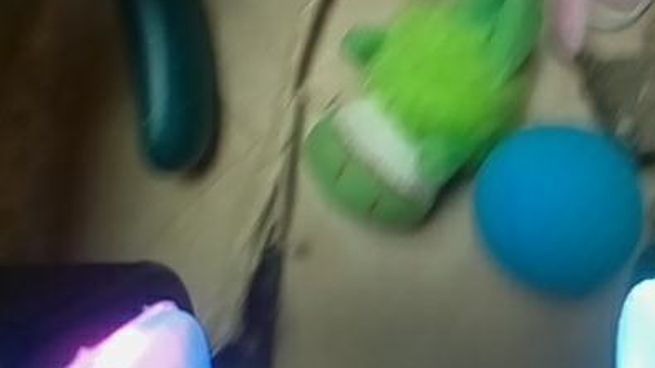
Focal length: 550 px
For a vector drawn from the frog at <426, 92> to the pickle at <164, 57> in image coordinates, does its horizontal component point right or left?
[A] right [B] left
B
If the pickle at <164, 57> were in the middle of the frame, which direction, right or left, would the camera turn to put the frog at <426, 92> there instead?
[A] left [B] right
B
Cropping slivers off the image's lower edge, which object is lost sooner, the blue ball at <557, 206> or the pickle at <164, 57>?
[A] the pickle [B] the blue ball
B
